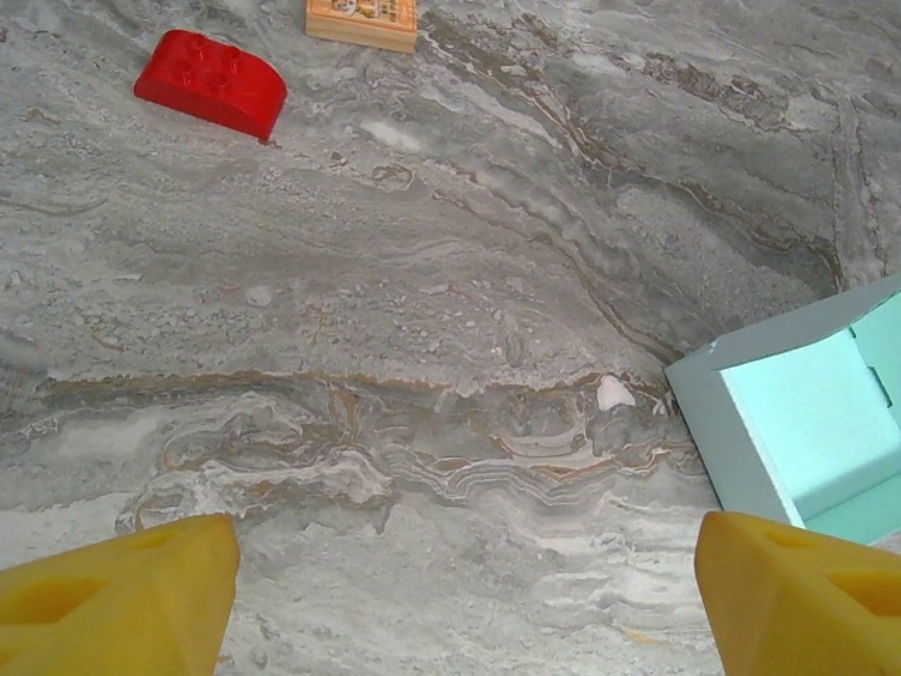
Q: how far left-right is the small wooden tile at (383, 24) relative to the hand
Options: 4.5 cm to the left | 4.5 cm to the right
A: 4.5 cm to the left
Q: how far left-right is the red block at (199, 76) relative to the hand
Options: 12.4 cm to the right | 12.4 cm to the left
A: 12.4 cm to the left
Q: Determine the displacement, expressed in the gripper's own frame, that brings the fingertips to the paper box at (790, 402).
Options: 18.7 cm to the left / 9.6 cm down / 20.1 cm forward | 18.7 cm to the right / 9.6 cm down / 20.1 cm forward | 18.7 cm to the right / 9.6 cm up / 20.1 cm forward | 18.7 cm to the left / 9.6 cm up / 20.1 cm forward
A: 18.7 cm to the right / 9.6 cm down / 20.1 cm forward
